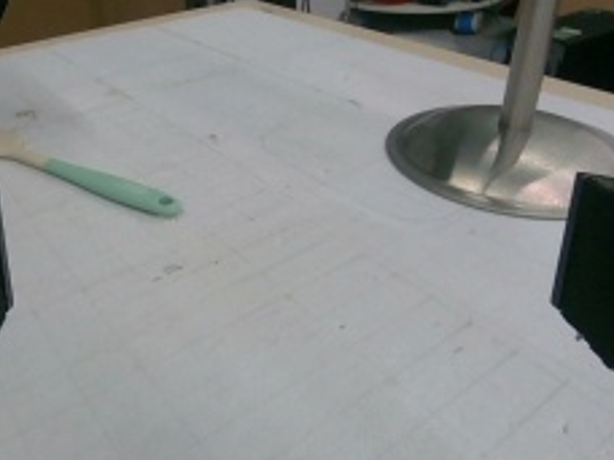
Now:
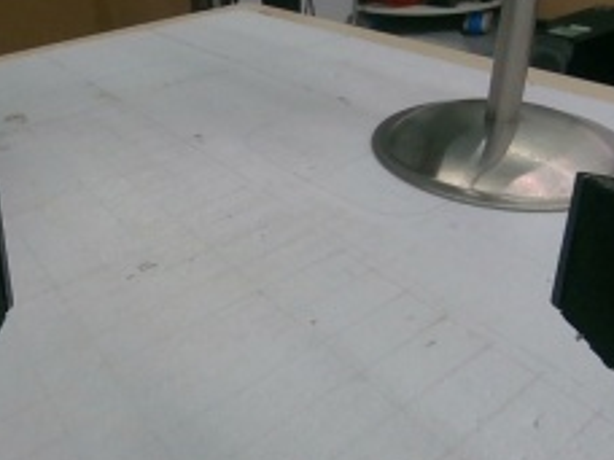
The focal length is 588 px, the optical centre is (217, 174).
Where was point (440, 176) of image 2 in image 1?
[453, 181]
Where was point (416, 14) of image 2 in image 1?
[407, 12]
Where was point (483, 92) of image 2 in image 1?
[497, 99]
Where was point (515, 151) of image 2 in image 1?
[527, 159]
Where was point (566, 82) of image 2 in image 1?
[569, 88]
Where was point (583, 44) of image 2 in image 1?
[573, 47]
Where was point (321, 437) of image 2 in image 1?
[359, 441]
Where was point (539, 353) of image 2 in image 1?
[564, 360]
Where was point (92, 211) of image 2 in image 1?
[113, 211]
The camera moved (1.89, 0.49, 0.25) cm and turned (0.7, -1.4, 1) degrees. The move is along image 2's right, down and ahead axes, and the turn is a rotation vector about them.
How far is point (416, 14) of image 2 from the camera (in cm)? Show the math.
In image 1: (407, 12)
Lens distortion: small
Corrected for the turn = (407, 12) rotated by (-0.7, 1.4, -1) degrees = (420, 15)
Disparity in x = 420 - 416 = 4 px, too small to triangulate
Estimated depth ≈ 282.7 cm
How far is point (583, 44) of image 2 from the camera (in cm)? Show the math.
In image 1: (573, 47)
Lens distortion: small
Corrected for the turn = (573, 47) rotated by (-0.7, 1.4, -1) degrees = (590, 46)
Disparity in x = 590 - 583 = 7 px, too small to triangulate
Estimated depth ≈ 148.8 cm
